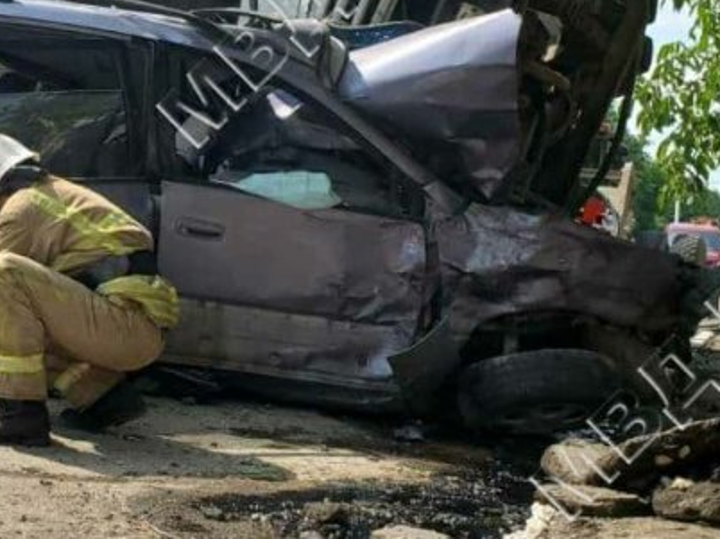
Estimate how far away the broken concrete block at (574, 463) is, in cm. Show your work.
Edges: (543, 452), (619, 464)
Real span ≈ 25.0 cm
Apparent span = √((619 − 543)² + (464 − 452)²) = 77 px
Focal length ≈ 1350 px
Distance = focal length × real span / apparent span = 1350 × 25.0 / 77 = 438.3 cm
